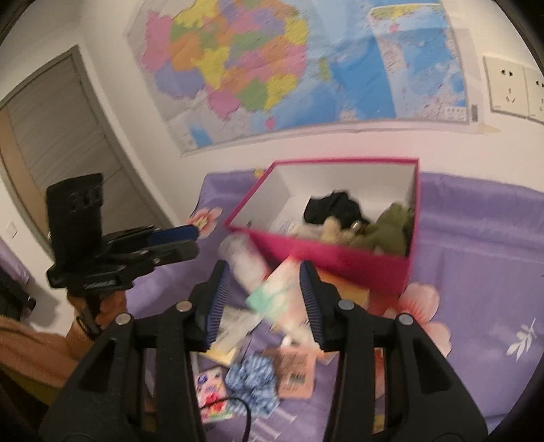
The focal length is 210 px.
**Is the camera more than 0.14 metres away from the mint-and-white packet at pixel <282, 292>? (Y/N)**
Y

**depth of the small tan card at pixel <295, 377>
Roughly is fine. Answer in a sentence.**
The small tan card at pixel <295, 377> is at a depth of 18 centimetres.

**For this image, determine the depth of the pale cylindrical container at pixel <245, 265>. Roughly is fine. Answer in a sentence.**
The pale cylindrical container at pixel <245, 265> is at a depth of 26 centimetres.

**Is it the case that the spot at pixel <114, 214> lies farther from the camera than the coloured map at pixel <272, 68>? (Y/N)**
Y

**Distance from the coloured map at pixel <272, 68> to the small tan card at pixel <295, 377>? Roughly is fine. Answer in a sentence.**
The straight-line distance between the small tan card at pixel <295, 377> and the coloured map at pixel <272, 68> is 50 centimetres.

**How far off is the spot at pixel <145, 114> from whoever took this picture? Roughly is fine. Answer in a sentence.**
Looking through the camera, the spot at pixel <145, 114> is about 78 centimetres away.

